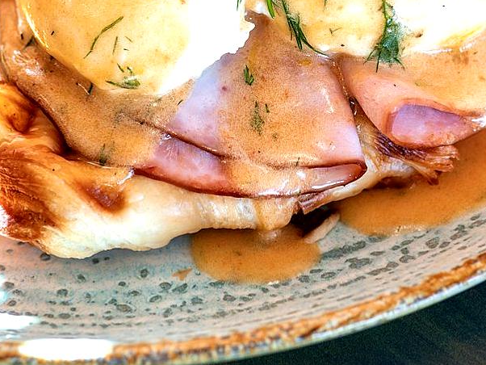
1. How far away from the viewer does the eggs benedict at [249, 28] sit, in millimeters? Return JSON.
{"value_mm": 433}
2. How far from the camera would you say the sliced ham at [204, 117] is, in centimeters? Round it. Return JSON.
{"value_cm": 43}
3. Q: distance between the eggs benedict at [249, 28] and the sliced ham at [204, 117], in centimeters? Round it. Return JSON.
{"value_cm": 2}
